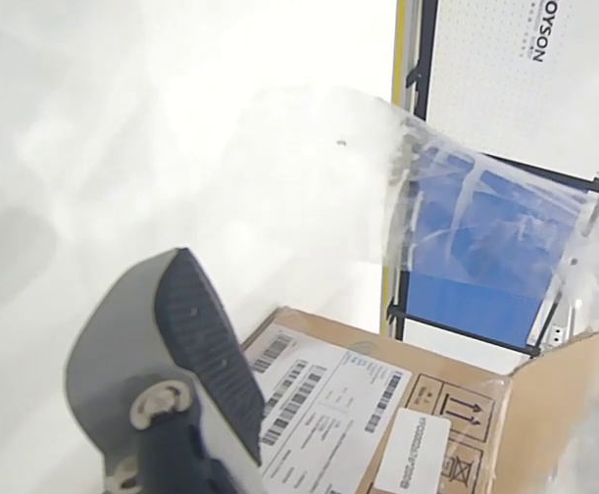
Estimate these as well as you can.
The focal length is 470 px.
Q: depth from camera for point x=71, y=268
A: ~17.9 cm.
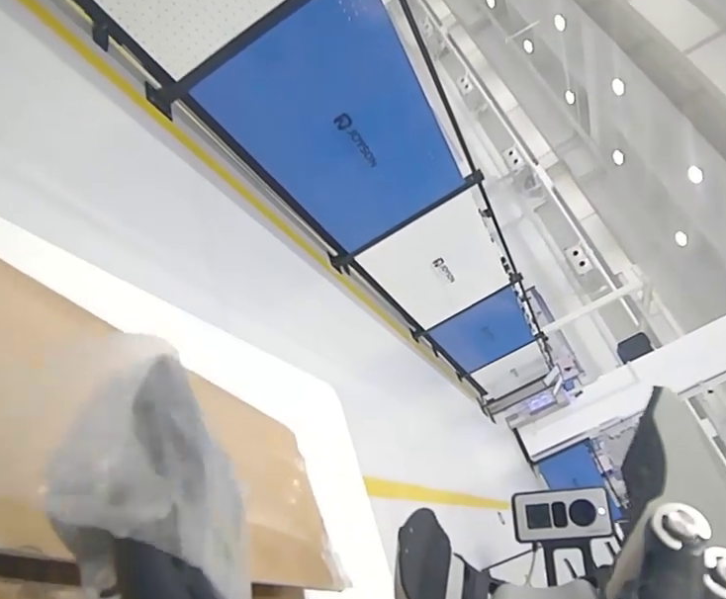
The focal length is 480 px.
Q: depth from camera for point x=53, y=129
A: ~160.8 cm.
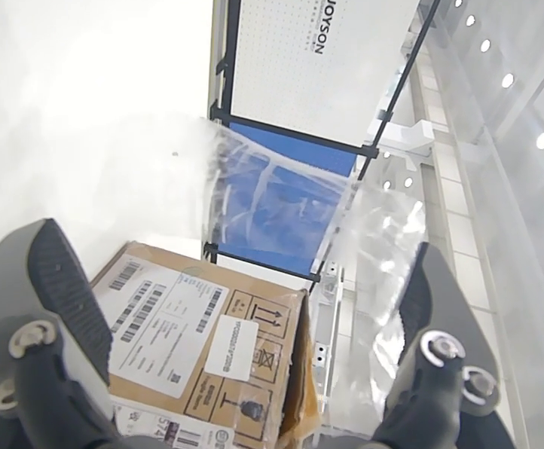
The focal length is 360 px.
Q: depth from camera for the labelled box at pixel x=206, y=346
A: ~24.5 cm.
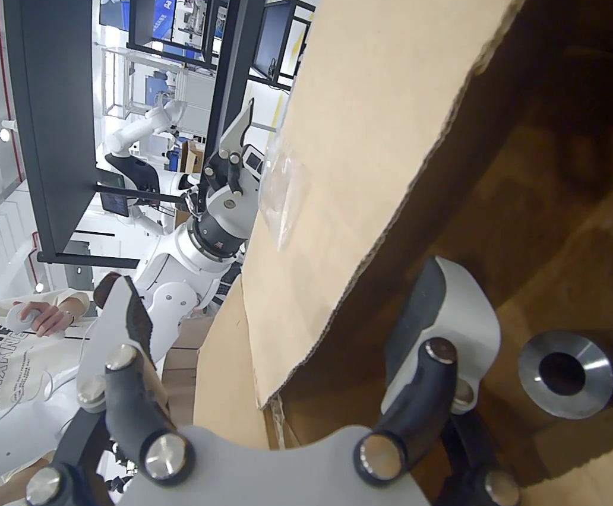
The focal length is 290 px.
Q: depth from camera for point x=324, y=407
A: ~16.3 cm.
